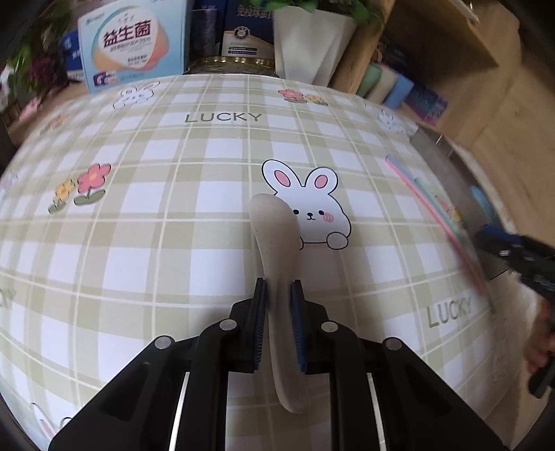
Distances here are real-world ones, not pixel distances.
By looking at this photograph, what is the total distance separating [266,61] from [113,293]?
0.623m

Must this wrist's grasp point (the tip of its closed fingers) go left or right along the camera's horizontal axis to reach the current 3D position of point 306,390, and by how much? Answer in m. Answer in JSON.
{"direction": "right", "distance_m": 0.018}

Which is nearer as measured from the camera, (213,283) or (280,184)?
(213,283)

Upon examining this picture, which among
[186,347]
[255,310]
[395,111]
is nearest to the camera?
[186,347]

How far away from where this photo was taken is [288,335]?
11.4 centimetres

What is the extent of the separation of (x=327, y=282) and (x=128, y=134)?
0.257 meters

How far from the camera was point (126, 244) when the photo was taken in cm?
12.6

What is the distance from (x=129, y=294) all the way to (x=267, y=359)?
3.79 inches

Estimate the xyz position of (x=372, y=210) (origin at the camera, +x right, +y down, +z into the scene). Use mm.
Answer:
(92, -20, 189)

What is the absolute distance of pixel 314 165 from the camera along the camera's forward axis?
0.204 m

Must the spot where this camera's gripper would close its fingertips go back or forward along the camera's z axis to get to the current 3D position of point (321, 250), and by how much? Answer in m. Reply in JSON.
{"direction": "forward", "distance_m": 0.024}

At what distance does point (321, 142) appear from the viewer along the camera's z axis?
0.230 meters

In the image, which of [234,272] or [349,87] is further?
[349,87]

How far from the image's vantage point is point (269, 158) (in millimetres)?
196

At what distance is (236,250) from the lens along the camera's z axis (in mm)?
142

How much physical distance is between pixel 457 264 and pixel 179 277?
0.279m

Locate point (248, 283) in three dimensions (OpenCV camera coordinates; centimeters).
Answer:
(-1.7, 3.3, 13.2)

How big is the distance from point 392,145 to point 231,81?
0.283 metres

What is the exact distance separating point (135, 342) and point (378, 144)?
34.7cm

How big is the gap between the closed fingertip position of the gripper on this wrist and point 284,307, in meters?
0.015

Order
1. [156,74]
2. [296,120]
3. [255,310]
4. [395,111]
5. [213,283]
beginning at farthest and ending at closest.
[395,111] → [156,74] → [296,120] → [213,283] → [255,310]

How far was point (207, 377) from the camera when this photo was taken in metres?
0.051

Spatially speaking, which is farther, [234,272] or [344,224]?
[344,224]

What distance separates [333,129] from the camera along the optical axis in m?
0.253

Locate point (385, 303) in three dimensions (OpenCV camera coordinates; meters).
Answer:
(0.084, 0.056, 0.141)

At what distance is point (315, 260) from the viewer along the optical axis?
0.150 meters

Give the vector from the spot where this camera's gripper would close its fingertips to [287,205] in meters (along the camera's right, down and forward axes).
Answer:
(0.009, -0.054, 0.032)
